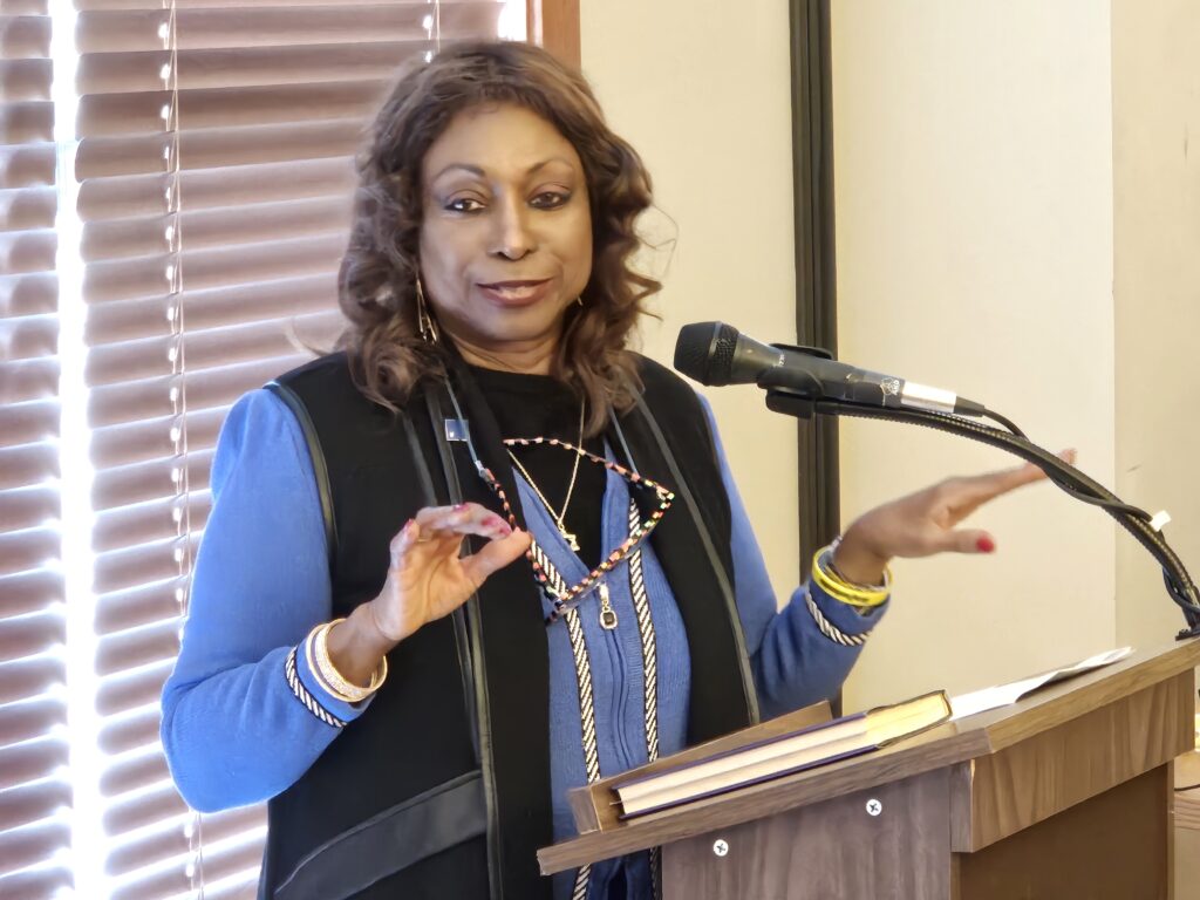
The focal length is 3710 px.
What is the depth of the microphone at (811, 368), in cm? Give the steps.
Edge pixels: (683, 327), (988, 413)
Physical size parallel to the image plane ≈ 20.5 cm
Apparent size = √((988 − 683)² + (413 − 327)²) = 317 px
Distance = focal length × physical size ÷ apparent size = 3710 × 20.5 ÷ 317 = 239.9 cm
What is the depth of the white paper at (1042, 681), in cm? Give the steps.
Edge pixels: (952, 710), (1130, 656)
Physical size parallel to the image plane ≈ 12.0 cm
Apparent size = √((1130 − 952)² + (710 − 656)²) = 186 px
Distance = focal length × physical size ÷ apparent size = 3710 × 12.0 ÷ 186 = 239.4 cm
